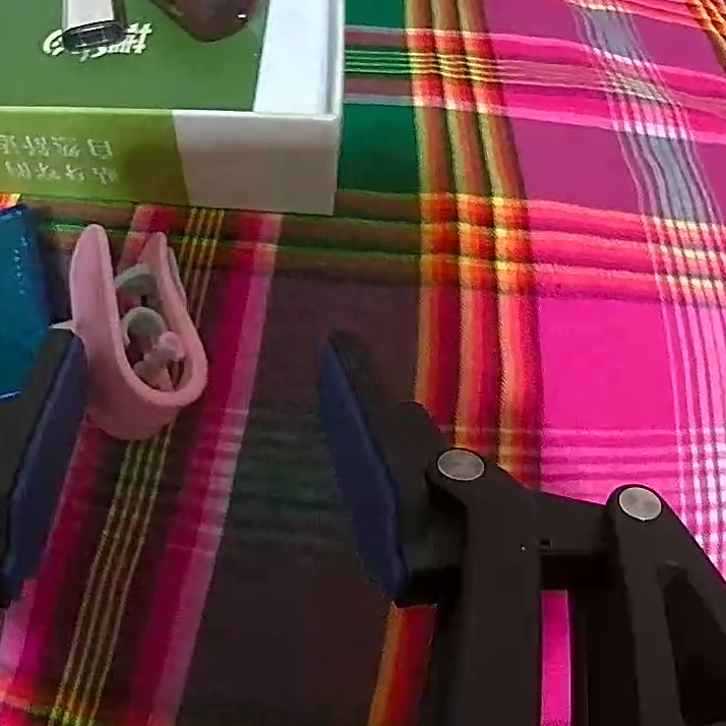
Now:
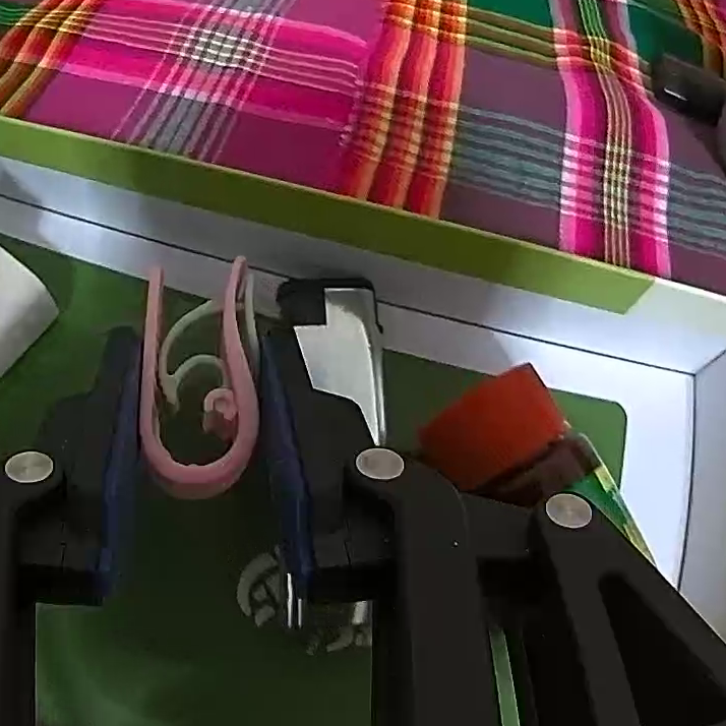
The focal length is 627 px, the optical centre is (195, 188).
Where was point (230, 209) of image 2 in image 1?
out of view
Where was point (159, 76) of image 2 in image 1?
out of view
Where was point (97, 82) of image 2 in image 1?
out of view
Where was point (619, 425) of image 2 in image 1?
out of view
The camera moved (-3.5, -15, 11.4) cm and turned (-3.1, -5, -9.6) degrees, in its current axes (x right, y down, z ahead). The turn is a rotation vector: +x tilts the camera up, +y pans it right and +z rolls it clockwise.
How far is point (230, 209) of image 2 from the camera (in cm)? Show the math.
Match in image 1: out of view, so can't triangulate
Depth by eye ≈ 13.7 cm
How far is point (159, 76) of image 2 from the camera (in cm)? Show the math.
Match in image 1: out of view, so can't triangulate
Depth by eye ≈ 19.9 cm
